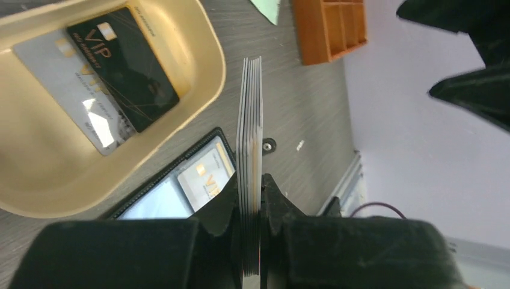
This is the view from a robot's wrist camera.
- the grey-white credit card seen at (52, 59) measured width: 3.1 cm
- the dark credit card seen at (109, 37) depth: 19.0 cm
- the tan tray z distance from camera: 17.5 cm
